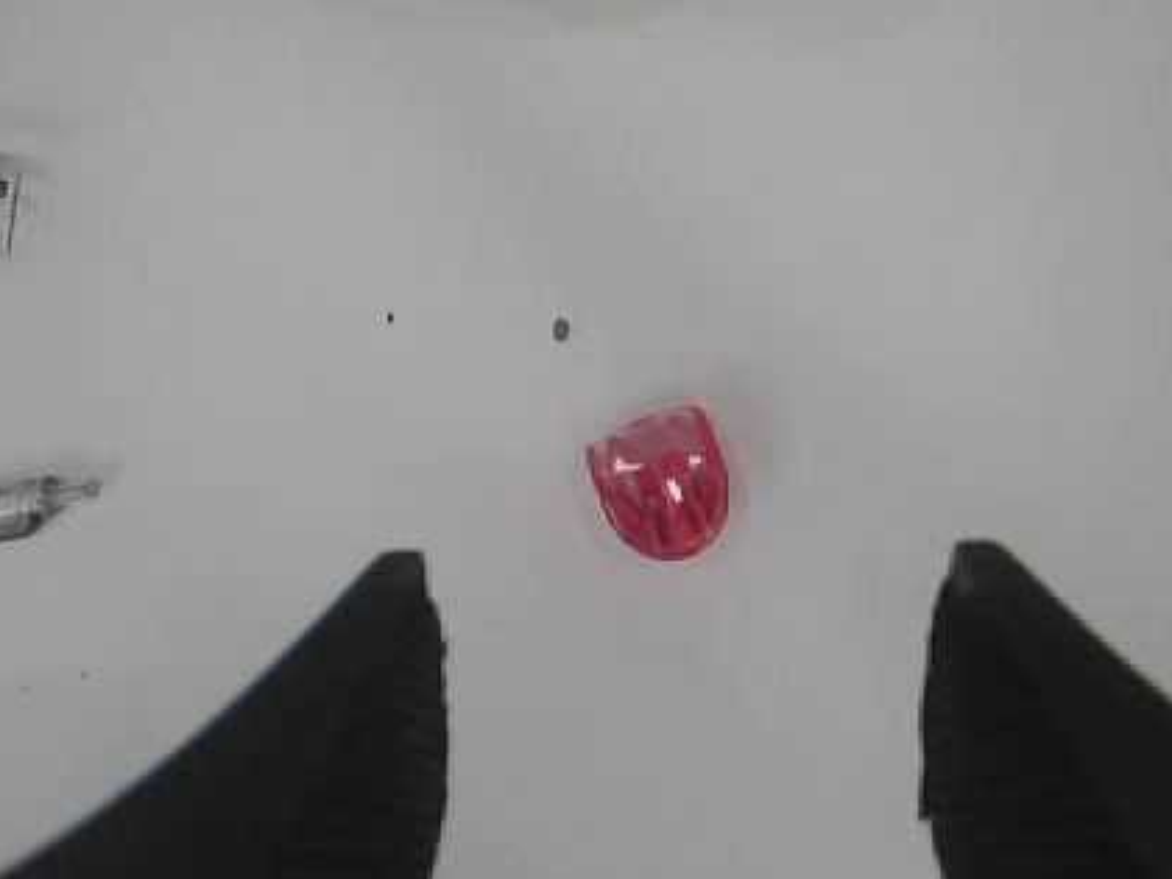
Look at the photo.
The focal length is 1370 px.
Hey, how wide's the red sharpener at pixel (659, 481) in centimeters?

3.7 cm

